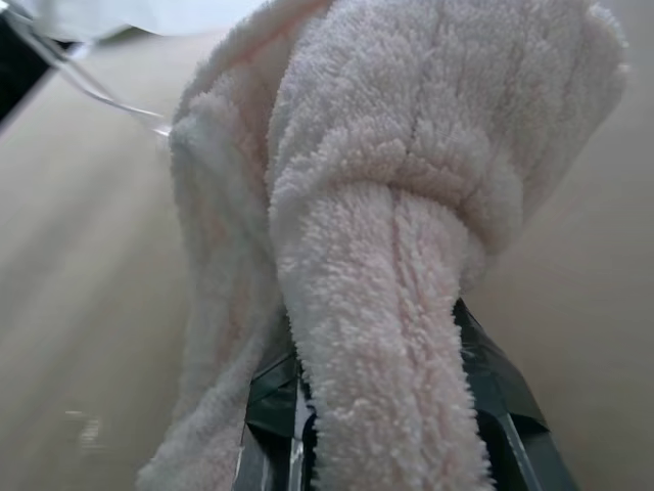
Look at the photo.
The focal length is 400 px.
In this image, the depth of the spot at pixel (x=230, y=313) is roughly 0.109 m.
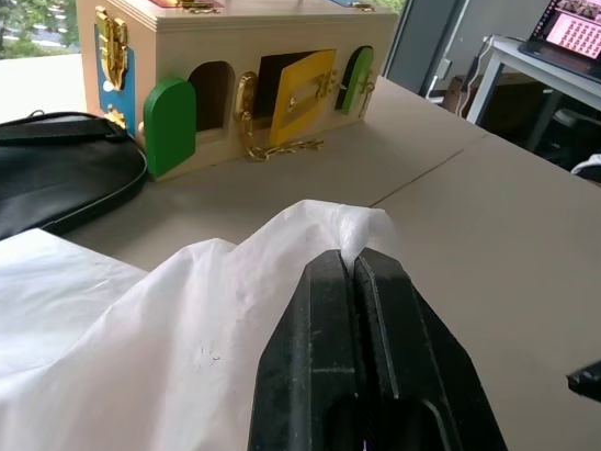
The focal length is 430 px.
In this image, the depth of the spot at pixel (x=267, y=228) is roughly 0.118 m.
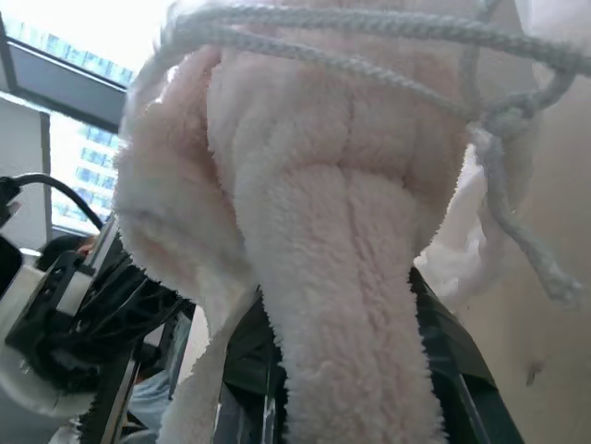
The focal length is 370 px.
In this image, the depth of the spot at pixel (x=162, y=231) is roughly 0.088 m.
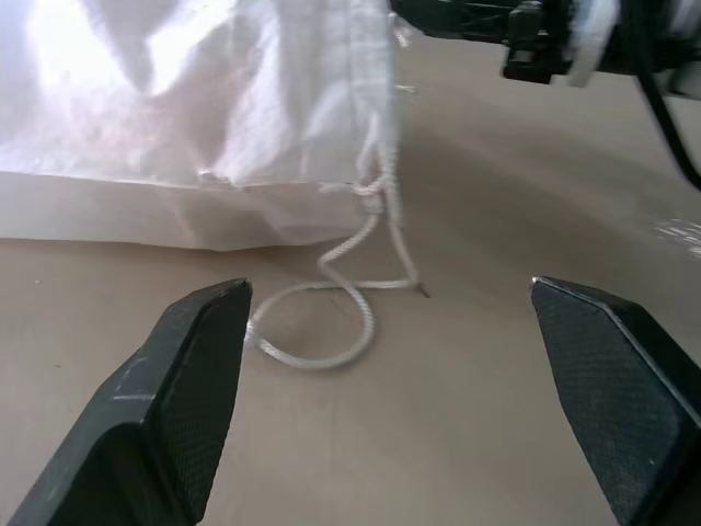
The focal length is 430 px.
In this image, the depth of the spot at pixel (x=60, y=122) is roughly 0.143 m.
